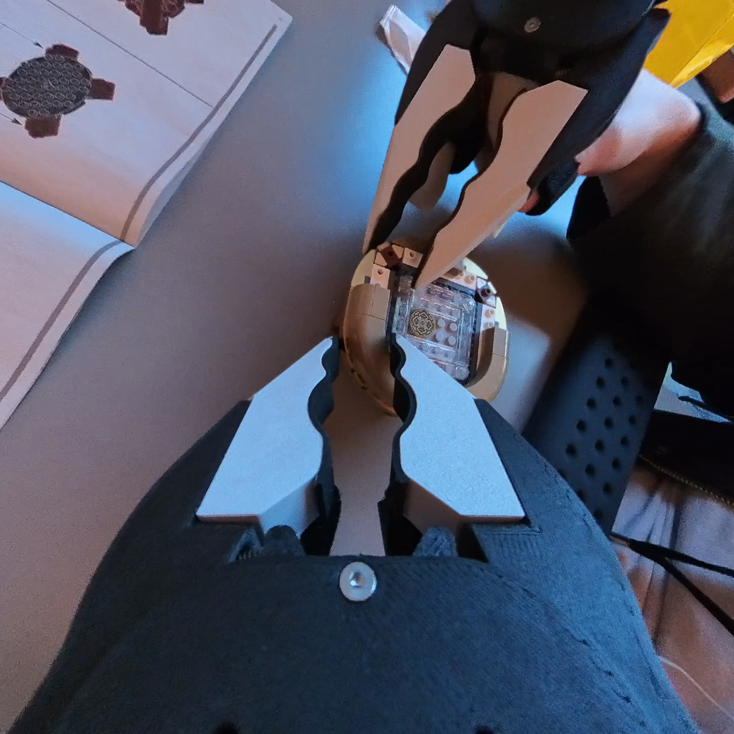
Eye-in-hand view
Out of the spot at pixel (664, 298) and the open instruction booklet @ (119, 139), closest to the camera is the open instruction booklet @ (119, 139).
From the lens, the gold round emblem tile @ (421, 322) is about 16 centimeters away.
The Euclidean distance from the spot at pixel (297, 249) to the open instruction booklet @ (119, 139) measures 10 centimeters.
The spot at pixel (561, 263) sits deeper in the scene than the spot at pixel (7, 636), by 15 centimeters.
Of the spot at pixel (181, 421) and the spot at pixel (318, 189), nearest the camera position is the spot at pixel (181, 421).
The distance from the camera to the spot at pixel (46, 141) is 15 centimeters.
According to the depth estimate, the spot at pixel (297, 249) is 19 centimeters from the camera.
